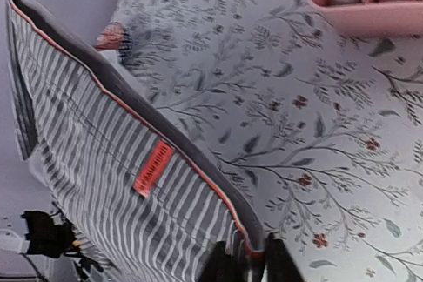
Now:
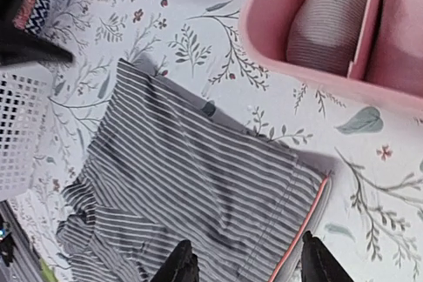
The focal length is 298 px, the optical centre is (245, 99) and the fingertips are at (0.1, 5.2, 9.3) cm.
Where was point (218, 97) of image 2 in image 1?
[292, 61]
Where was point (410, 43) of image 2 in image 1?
out of view
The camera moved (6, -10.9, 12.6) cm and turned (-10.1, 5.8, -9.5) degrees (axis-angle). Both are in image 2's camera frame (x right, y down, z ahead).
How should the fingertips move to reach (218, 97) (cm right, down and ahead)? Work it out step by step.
Same point in image 1: (292, 61)
Lens distortion: small
With the camera's turn undone = (292, 61) rotated by (10.1, -5.8, 9.5) degrees = (273, 13)
Parallax in y = 13 − 97 = -84 px
Pixels from centre = 13 − 99 = -86 px
Depth = (focal length × move down − pixels from centre × move ahead) / parallax = (298 × (-10.9) − (-86) × 12.6) / (-84) = (-3248.2 − (-1083.6)) / (-84) = -2164.6 / (-84) = 25.8 cm
Right of the camera = (x − centre x) × depth / focal length = (218 − 245) × 25.8 / 298 = -2.3 cm
Down from the camera = (y − centre y) × depth / focal length = (97 − 99) × 25.8 / 298 = -0.2 cm
From the fingertips = (right, down, depth) − fingertips = (-2.3, -0.2, 25.8) − (0.1, 5.2, 9.3) = (-2.4, -5.4, 16.5) cm
Between the fingers? no
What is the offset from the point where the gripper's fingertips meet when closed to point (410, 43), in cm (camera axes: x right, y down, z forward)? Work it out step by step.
Same point in image 1: out of view, so can't triangulate
Depth ≈ 15.1 cm
Right of the camera ≈ 9.5 cm
Down from the camera ≈ -3.2 cm
From the fingertips = (right, down, depth) − fingertips = (9.5, -3.2, 15.1) − (0.1, 5.2, 9.3) = (9.4, -8.4, 5.8) cm
Between the fingers? no
